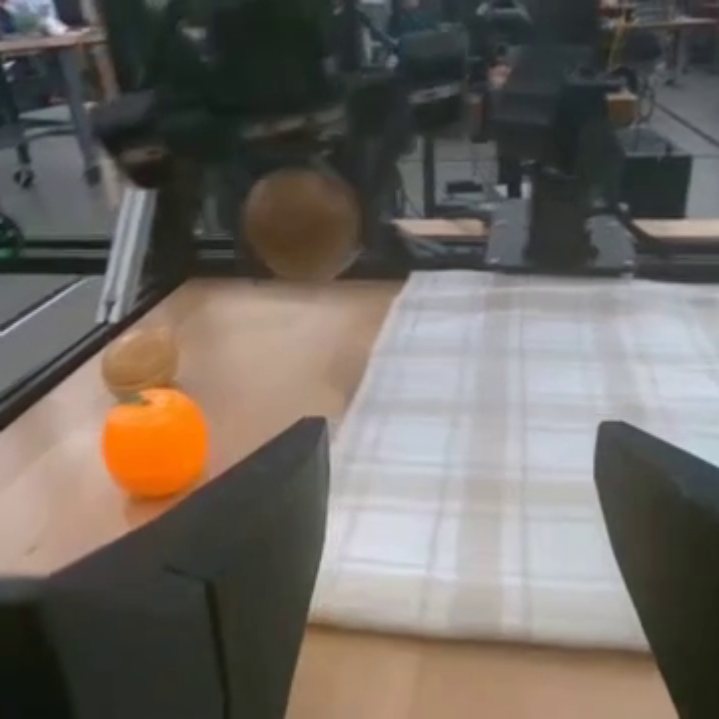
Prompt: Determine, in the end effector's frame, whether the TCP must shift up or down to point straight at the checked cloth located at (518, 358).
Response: down

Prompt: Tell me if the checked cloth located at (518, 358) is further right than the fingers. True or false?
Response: true

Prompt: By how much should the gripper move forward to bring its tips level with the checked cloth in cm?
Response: around 31.5 cm

